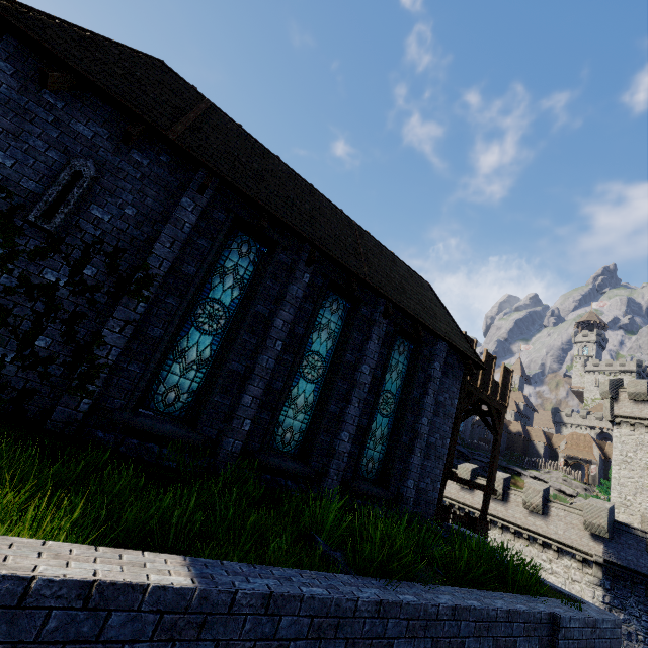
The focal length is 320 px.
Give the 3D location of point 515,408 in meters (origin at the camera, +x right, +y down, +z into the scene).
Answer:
(44.45, 19.59, 75.06)

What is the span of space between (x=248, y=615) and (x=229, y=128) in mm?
10689

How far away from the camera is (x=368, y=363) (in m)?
9.41

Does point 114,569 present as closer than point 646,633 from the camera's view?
Yes

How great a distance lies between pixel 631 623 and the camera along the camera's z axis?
20.7 meters

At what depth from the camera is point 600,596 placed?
21.3 meters

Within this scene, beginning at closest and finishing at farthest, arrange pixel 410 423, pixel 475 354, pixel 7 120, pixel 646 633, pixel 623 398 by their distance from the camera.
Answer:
pixel 7 120 → pixel 410 423 → pixel 475 354 → pixel 646 633 → pixel 623 398

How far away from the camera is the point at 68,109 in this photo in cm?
628

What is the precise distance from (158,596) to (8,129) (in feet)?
25.5

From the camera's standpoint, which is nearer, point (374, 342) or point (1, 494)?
point (1, 494)

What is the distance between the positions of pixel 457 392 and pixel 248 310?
883 centimetres

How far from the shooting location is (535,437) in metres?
69.4

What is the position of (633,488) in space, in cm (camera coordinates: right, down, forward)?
(2631, 1400, 2756)

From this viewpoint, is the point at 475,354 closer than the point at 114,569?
No

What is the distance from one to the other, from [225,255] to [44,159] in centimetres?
362

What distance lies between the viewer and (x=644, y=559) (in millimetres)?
21359

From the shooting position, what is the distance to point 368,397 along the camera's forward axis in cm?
960

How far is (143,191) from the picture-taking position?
6.89 meters

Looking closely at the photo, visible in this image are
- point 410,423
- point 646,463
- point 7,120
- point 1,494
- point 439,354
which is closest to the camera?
point 1,494

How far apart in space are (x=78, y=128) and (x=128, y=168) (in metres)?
1.02

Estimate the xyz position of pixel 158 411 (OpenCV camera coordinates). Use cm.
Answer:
(-342, 181, 669)

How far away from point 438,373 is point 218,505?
26.8 ft

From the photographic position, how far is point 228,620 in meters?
2.78
